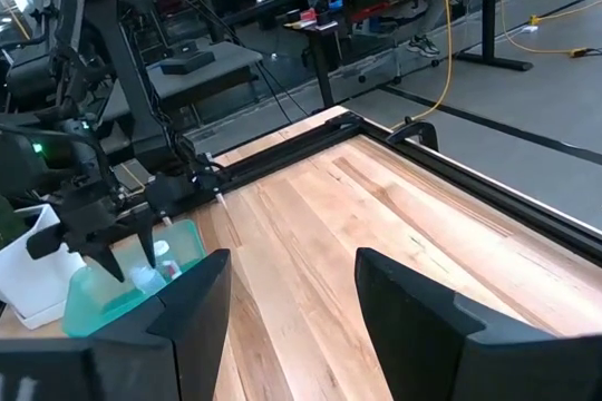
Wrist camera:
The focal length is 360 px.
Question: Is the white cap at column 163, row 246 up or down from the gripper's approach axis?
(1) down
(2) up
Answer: 1

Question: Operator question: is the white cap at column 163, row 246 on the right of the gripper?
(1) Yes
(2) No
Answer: 2

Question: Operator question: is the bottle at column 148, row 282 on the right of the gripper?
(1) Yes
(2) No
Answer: 2

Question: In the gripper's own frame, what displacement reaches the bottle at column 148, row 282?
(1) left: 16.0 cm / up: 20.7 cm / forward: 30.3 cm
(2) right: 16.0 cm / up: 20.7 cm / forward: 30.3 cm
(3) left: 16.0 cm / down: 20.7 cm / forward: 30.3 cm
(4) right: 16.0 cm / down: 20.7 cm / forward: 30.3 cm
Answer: 3

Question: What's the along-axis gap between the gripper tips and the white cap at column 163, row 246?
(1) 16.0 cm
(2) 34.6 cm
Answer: 2

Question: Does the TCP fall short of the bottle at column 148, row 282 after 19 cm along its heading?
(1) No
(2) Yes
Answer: 2

